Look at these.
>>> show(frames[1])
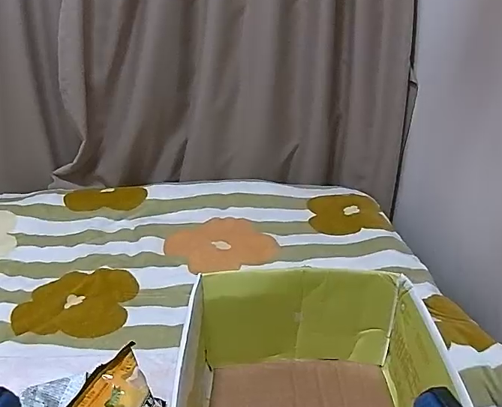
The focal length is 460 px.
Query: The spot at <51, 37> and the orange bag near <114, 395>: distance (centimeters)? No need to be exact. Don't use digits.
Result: one hundred thirty-six centimetres
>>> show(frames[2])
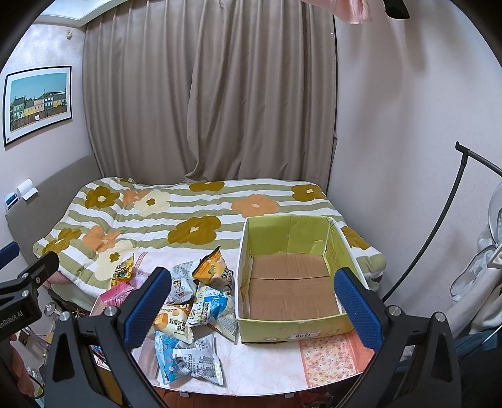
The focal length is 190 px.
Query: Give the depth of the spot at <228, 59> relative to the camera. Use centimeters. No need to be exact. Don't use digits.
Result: one hundred eleven centimetres
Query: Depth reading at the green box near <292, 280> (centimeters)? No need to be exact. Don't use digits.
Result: forty-seven centimetres
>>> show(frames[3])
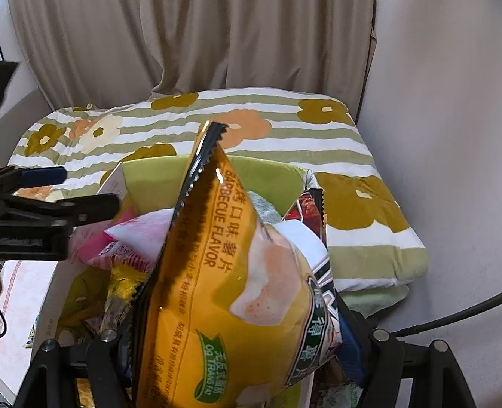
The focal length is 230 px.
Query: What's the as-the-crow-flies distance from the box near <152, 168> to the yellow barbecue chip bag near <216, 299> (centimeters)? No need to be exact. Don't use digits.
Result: twenty-five centimetres
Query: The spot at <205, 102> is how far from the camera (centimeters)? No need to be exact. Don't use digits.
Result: one hundred two centimetres
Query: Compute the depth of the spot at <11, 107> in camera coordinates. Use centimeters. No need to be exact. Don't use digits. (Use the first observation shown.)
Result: one hundred forty-six centimetres
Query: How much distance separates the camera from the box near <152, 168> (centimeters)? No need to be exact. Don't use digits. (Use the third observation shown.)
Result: twenty-seven centimetres
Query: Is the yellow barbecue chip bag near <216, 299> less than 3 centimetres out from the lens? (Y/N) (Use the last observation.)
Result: N
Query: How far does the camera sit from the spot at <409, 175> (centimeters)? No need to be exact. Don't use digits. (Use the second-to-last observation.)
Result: sixty-six centimetres
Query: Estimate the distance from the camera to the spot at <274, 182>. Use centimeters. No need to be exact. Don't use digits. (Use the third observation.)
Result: twenty-seven centimetres
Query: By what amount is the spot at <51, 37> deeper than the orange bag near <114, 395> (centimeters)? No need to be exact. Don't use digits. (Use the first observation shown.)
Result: one hundred one centimetres
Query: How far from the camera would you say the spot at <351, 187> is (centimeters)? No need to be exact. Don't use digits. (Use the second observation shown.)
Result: one hundred twenty-one centimetres
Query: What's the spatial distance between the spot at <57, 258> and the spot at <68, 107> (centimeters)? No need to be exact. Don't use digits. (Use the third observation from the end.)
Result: fifty-five centimetres
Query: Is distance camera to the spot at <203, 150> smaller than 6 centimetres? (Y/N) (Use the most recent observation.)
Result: N
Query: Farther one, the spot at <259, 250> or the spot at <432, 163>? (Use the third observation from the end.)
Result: the spot at <432, 163>
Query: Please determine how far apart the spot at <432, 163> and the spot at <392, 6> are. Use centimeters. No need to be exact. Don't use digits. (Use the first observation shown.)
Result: fifty-four centimetres
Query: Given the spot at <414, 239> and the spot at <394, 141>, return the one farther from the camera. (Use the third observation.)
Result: the spot at <394, 141>
